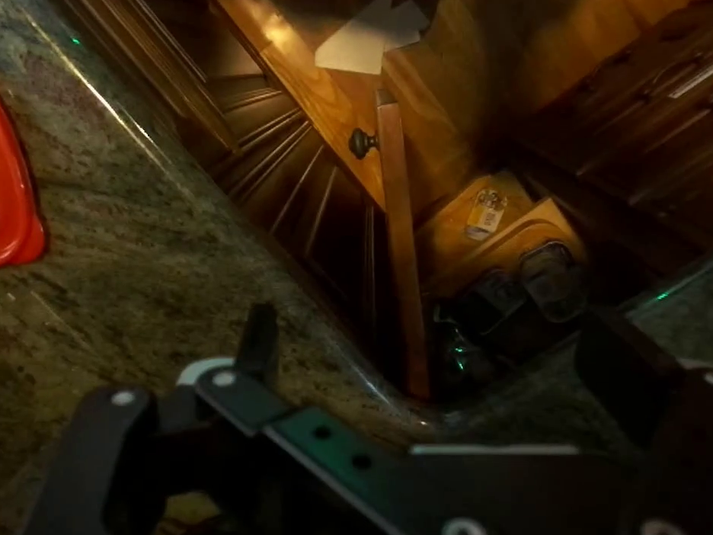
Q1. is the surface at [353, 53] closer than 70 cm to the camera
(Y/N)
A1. N

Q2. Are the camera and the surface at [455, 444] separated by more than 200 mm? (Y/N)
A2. Y

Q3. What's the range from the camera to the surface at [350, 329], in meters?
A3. Approximately 0.483 m.

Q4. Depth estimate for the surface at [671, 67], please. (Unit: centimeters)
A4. I'd say 90.5 cm.

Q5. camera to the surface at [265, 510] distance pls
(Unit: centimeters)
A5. Around 9.8 cm.

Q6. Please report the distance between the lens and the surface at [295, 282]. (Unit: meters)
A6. Approximately 0.428 m.

